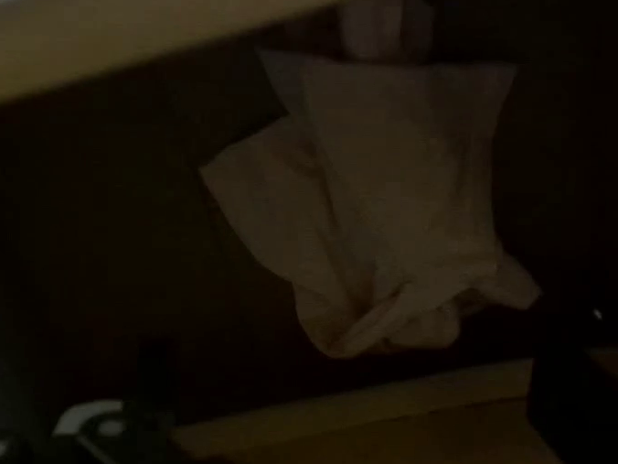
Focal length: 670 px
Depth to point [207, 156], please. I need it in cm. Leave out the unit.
48.2
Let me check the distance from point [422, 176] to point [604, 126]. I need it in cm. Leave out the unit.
12.8
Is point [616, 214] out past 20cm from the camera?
yes
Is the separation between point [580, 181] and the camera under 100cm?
yes
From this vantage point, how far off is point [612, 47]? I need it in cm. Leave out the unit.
45.6
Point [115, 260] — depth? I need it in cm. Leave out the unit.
51.5
